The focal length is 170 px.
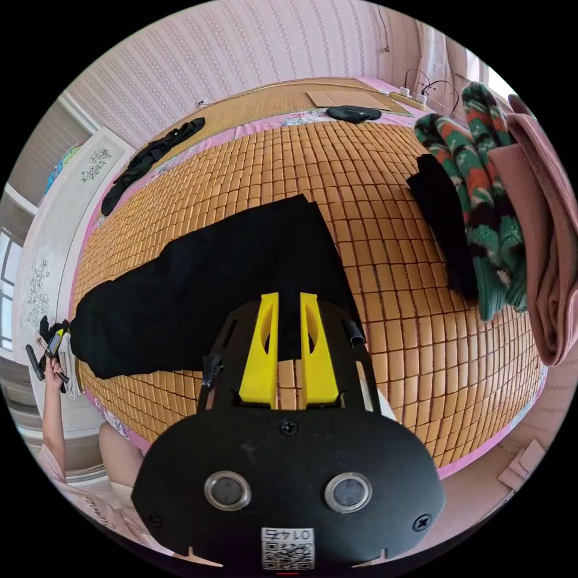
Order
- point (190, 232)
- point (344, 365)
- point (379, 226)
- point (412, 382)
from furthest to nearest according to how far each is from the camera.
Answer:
point (190, 232) > point (379, 226) > point (412, 382) > point (344, 365)

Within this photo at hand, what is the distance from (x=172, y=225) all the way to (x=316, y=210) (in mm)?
296

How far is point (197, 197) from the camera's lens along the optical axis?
0.29 metres

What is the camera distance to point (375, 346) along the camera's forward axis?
172 millimetres

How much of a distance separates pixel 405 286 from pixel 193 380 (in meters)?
0.32

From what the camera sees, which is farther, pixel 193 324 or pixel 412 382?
pixel 193 324

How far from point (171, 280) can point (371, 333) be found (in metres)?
0.31

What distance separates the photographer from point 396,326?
171mm

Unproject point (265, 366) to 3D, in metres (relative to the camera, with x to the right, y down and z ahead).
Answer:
(-0.011, 0.031, 0.068)

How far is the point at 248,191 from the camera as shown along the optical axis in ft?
0.87

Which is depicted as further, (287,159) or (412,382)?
(287,159)

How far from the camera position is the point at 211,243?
249 millimetres

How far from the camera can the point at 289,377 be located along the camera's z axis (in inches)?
7.22

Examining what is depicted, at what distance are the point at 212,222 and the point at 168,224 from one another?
0.14m

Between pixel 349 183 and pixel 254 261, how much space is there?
0.658 ft

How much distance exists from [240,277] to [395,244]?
0.709 feet

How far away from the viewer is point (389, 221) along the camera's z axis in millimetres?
203

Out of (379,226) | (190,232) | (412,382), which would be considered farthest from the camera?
(190,232)

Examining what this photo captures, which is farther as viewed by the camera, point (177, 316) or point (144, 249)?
point (144, 249)

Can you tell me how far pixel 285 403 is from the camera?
176 mm

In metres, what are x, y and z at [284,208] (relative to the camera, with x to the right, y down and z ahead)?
(-0.010, -0.131, 0.239)

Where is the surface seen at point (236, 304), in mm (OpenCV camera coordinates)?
(-71, 13, 216)

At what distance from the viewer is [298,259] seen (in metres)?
0.21
